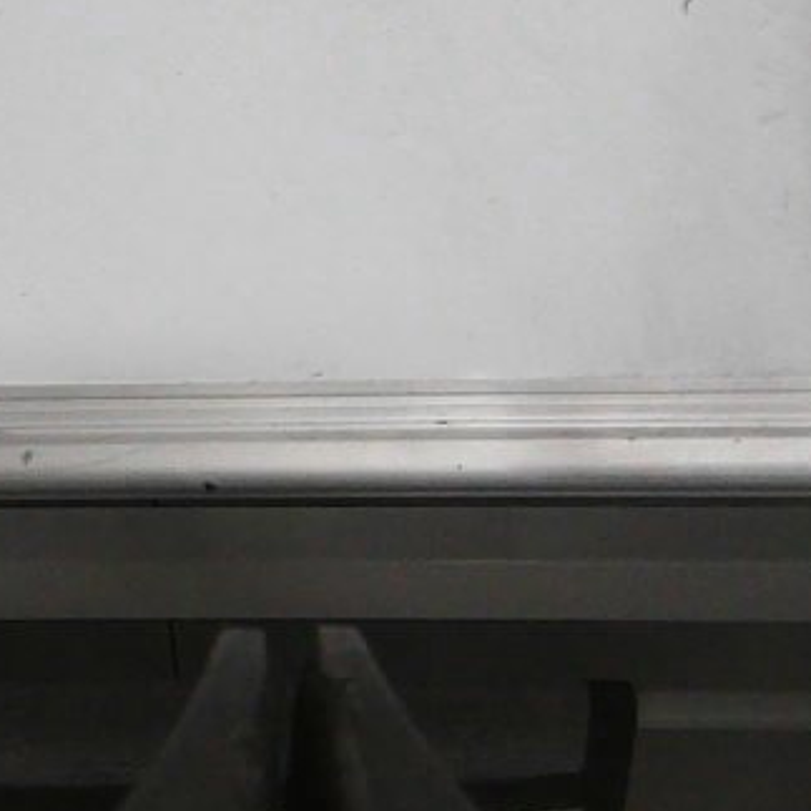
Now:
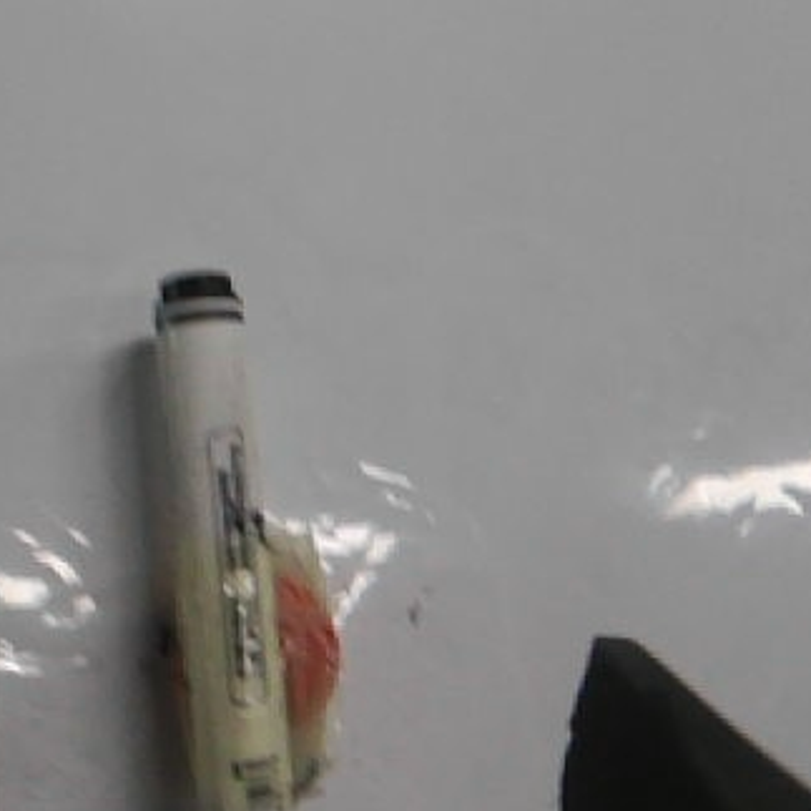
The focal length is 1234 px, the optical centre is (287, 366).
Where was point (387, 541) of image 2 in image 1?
out of view
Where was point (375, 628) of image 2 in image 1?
out of view
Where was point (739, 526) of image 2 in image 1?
out of view
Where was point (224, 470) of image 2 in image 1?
out of view
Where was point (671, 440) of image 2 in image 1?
out of view
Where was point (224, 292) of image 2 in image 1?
out of view
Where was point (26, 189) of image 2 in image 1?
out of view
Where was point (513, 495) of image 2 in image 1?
out of view
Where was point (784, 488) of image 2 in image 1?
out of view
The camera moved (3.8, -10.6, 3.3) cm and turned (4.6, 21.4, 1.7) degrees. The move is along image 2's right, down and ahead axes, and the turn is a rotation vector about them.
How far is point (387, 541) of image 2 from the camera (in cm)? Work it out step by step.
Same point in image 1: out of view, so can't triangulate
Depth by eye ≈ 22.9 cm
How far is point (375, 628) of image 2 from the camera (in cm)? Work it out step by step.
Same point in image 1: out of view, so can't triangulate
Depth by eye ≈ 22.6 cm
